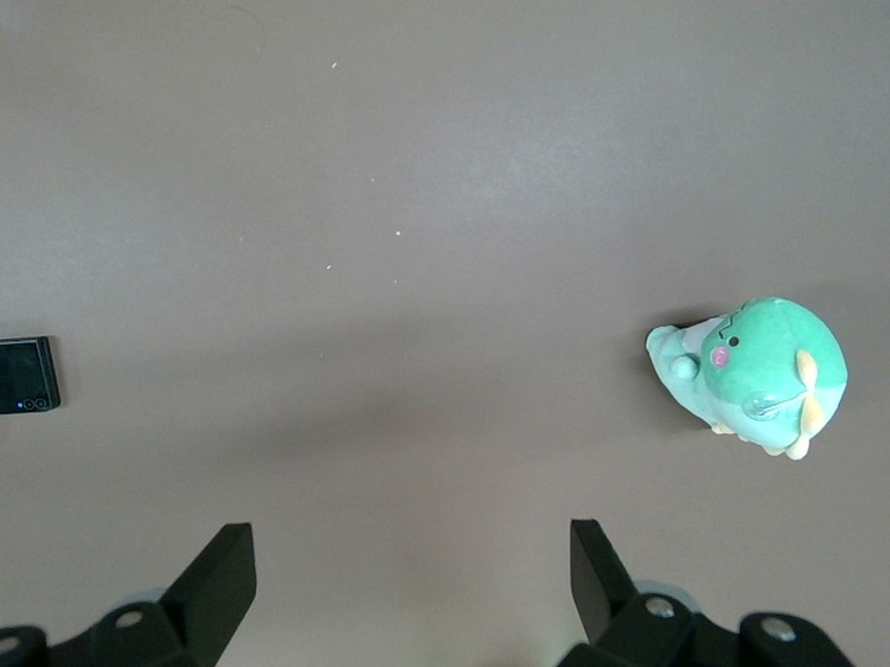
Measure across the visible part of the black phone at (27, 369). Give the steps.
Actual span ≈ 8.6 cm
Opposite edges: (26, 337), (30, 411)
Span in the image = √((30 − 26)² + (411 − 337)²) = 74 px
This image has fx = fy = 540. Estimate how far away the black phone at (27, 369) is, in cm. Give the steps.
Depth = focal length × actual span / span in the image = 540 × 8.6 / 74 = 62.8 cm
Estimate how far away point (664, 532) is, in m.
0.630
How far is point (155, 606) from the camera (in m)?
0.106
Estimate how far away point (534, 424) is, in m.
0.607
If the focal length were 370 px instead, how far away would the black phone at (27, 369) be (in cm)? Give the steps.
Depth = focal length × actual span / span in the image = 370 × 8.6 / 74 = 43.0 cm
